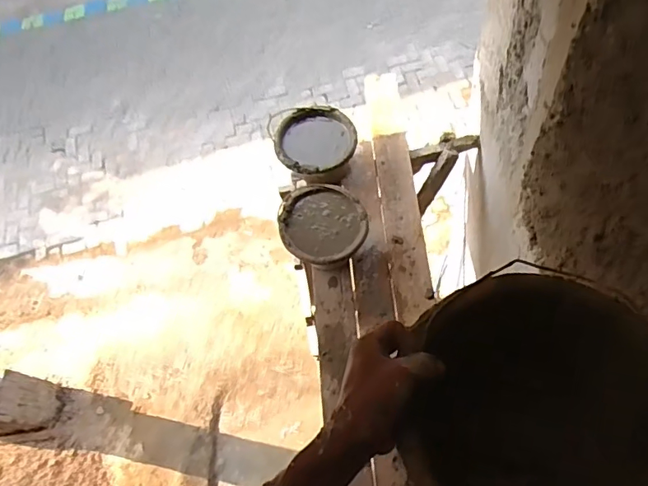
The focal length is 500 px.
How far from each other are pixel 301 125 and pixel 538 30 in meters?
0.728

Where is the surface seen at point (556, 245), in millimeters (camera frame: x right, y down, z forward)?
(581, 6, 1184)

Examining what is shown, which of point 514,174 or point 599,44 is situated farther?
point 514,174

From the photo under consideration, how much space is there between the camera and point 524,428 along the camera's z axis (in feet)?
1.722

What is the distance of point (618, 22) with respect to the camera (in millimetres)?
760

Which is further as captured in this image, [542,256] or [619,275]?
[542,256]

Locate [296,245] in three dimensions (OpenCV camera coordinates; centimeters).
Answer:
(-7.1, 1.1, 145.8)

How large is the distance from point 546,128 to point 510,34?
1.075 feet

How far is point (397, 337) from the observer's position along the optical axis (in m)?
0.440

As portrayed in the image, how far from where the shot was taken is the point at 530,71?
4.032 ft

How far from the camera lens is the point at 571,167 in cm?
100.4

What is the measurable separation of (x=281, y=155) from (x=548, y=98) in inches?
31.45

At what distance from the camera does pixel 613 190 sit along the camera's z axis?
0.870 m

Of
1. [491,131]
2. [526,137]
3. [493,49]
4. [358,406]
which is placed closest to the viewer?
[358,406]

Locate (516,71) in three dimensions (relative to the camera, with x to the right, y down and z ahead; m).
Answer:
(0.514, -0.452, 1.302)

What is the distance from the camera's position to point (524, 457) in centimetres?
51.7

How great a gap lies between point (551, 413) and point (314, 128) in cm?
123.5

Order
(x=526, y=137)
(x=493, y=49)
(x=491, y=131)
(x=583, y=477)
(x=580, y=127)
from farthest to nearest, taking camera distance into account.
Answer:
(x=491, y=131)
(x=493, y=49)
(x=526, y=137)
(x=580, y=127)
(x=583, y=477)

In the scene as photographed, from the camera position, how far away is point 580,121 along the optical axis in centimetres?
93.6

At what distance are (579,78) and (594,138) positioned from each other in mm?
120

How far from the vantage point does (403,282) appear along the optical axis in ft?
4.923

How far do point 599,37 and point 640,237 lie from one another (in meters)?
0.350
